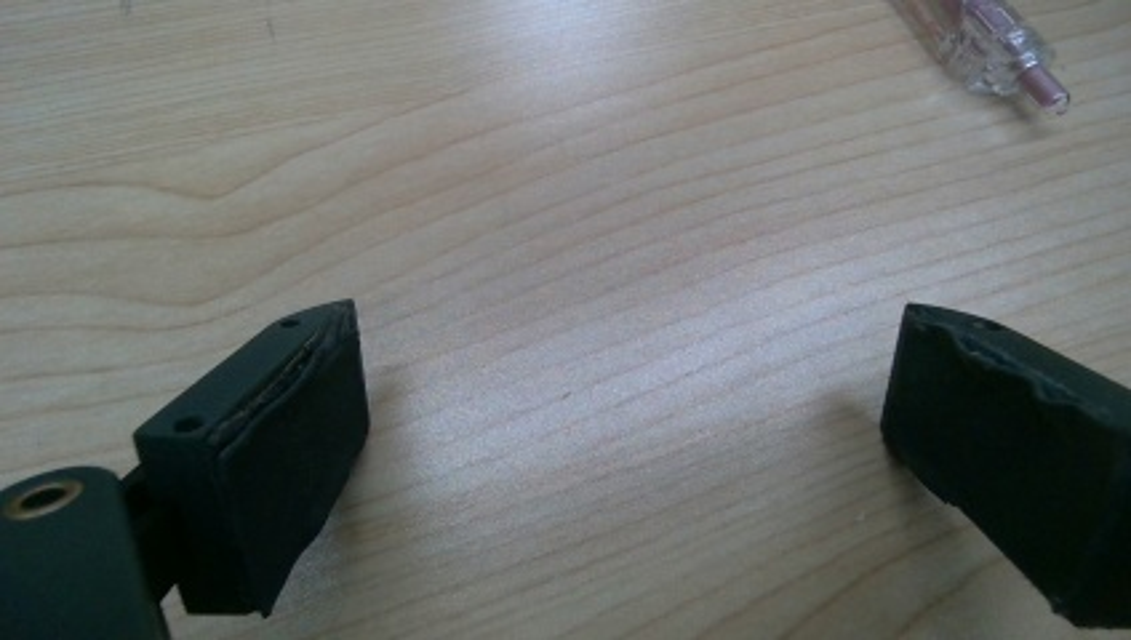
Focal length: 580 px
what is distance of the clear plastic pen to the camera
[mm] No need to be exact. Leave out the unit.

129

